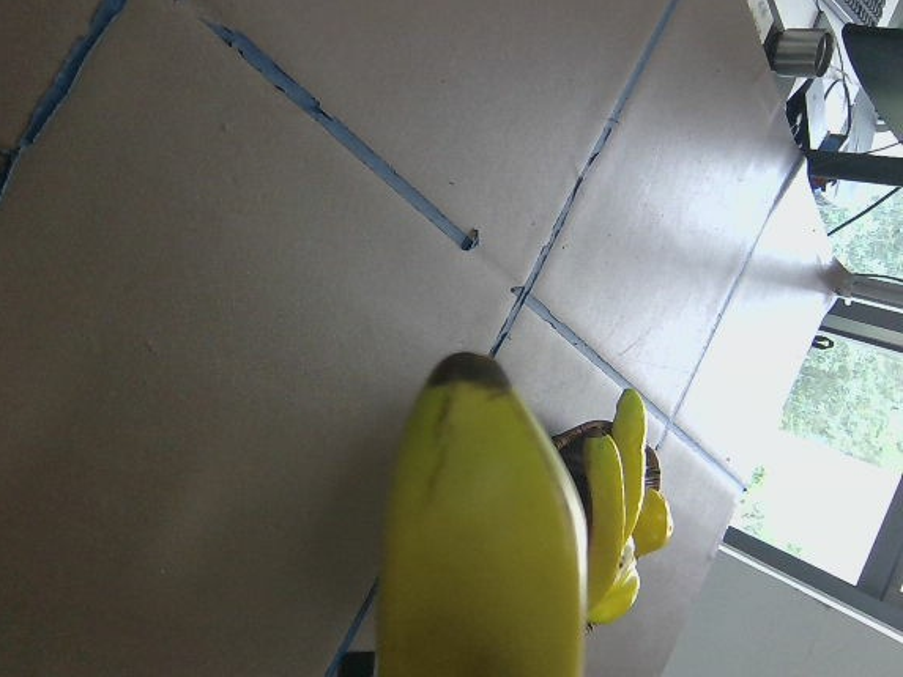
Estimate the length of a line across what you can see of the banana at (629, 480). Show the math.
Physical size ≈ 13.2 cm
Edges: (629, 389), (629, 536)
Apparent size = 536 - 389 = 147 px
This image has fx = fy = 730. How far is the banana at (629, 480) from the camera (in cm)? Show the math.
Distance from the camera = focal length · physical size / apparent size = 730 · 13.2 / 147 = 65.6 cm
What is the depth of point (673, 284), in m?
0.814
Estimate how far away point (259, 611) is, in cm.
51.0
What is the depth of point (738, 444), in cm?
111.1
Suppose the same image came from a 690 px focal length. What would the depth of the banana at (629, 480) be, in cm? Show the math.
Distance from the camera = focal length · physical size / apparent size = 690 · 13.2 / 147 = 62.0 cm
